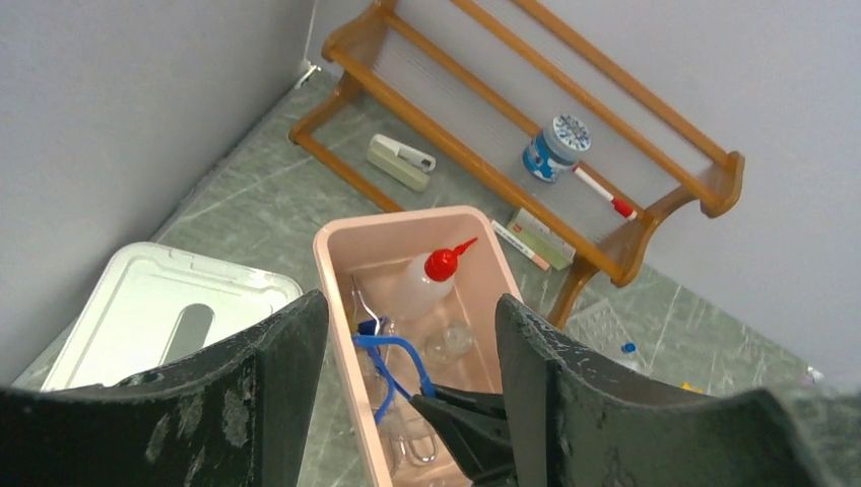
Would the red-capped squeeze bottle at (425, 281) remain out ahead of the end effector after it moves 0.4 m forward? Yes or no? No.
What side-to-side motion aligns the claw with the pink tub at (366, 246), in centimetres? Left by 7.0 cm.
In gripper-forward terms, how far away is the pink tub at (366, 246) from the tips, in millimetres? Roughly 243 mm.
